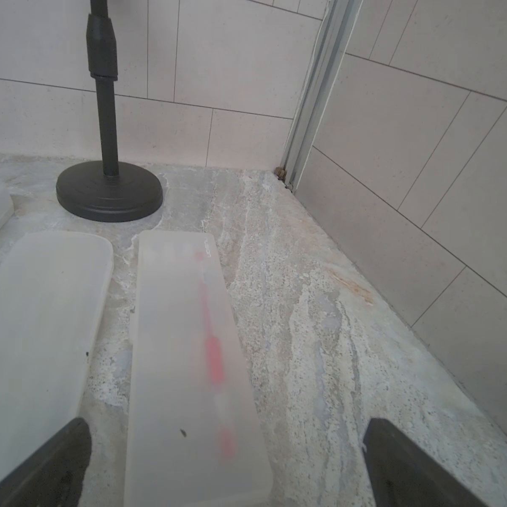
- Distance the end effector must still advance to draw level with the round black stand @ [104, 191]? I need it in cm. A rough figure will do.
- 25 centimetres in the pointing direction.
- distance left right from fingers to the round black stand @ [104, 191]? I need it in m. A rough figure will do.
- 0.14 metres to the left.
